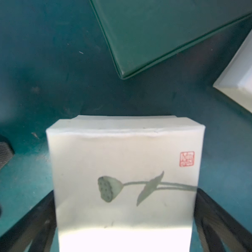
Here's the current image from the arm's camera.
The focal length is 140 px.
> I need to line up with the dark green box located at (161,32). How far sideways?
21 millimetres right or so.
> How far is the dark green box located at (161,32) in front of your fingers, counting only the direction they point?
Estimated 31 millimetres.
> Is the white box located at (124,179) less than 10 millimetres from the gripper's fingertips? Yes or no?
no
